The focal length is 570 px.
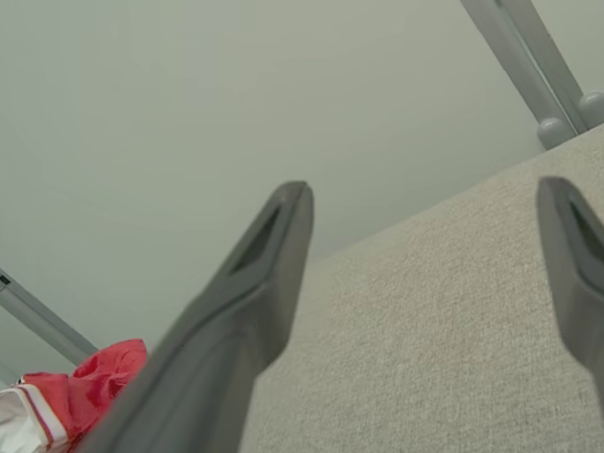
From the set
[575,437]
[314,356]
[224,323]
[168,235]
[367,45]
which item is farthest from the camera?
[168,235]

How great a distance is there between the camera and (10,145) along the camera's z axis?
834mm

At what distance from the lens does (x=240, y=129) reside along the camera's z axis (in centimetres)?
74.0

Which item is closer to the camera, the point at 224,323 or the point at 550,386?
the point at 224,323

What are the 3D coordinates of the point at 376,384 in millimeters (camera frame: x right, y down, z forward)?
(46, 95, 354)

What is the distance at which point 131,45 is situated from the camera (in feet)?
2.320

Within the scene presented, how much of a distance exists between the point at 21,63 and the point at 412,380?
26.03 inches

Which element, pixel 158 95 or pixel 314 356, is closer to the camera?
pixel 314 356

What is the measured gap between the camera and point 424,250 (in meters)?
0.432

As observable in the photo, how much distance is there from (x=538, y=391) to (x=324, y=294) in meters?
0.247

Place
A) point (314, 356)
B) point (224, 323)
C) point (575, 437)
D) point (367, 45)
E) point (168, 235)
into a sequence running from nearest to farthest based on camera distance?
1. point (224, 323)
2. point (575, 437)
3. point (314, 356)
4. point (367, 45)
5. point (168, 235)

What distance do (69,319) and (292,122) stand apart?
0.555 meters

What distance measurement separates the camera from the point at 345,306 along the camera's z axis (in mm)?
452

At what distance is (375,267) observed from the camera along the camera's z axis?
0.466m

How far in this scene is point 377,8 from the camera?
613 mm

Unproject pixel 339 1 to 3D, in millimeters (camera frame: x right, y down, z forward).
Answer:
(40, -253, 617)

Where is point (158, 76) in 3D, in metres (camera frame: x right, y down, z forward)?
(-0.175, -0.186, 0.723)

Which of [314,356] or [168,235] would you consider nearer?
[314,356]

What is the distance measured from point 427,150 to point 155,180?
1.230 feet

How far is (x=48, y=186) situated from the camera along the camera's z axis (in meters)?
0.864

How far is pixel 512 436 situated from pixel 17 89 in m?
0.744

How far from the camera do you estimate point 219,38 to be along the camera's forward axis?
677mm

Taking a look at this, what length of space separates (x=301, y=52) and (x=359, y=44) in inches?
2.76
